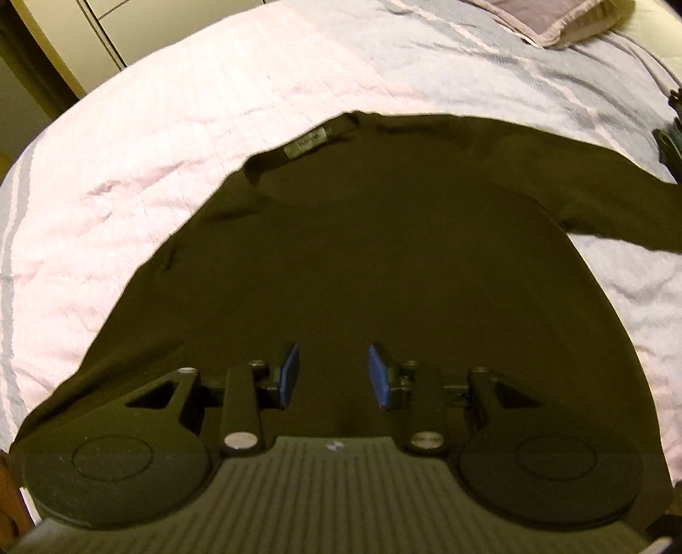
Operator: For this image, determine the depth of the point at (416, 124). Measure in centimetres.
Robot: about 37.9 centimetres
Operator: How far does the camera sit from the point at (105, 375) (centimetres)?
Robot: about 31.4 centimetres
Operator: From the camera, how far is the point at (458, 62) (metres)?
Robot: about 0.457 metres
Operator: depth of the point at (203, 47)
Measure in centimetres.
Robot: about 60.2 centimetres
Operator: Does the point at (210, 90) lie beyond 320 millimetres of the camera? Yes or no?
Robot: yes
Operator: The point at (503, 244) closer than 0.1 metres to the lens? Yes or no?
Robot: no
